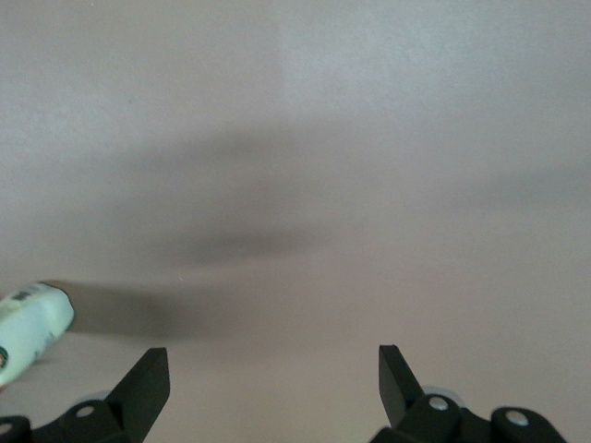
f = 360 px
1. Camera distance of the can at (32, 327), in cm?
37.9 centimetres
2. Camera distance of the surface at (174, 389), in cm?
48.2 centimetres
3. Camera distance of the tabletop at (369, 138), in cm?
36.3 centimetres
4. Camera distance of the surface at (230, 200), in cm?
39.1 centimetres
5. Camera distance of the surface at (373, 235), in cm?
39.8 centimetres
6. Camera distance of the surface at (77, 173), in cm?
38.7 centimetres
